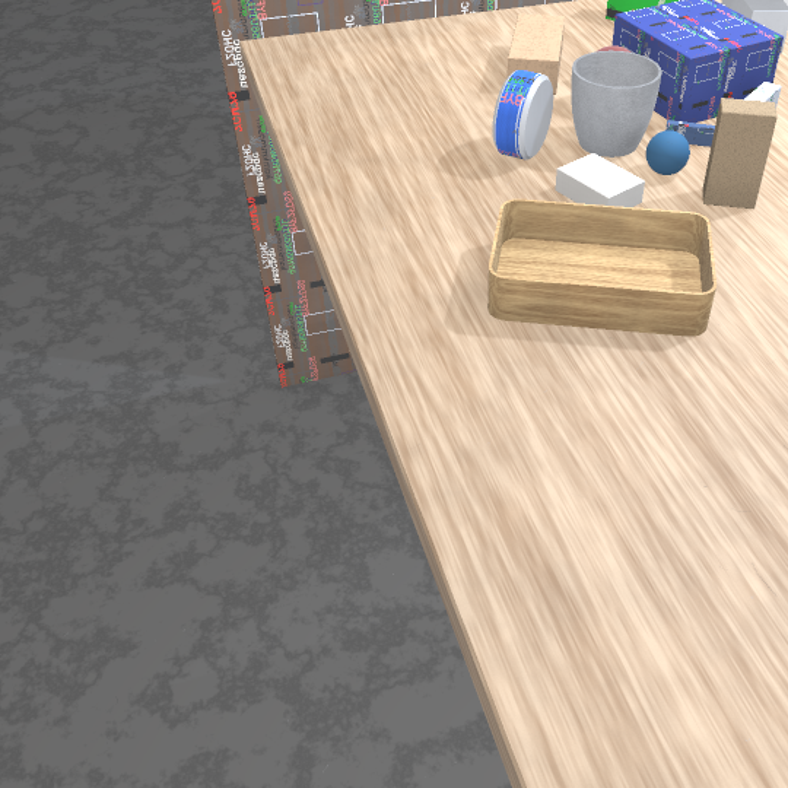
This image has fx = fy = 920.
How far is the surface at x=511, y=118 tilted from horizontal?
70°
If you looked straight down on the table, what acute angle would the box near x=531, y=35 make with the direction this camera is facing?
13°
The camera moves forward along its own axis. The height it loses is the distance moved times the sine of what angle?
43°
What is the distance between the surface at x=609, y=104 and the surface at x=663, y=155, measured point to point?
7 cm
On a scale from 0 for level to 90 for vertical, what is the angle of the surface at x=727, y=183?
90°
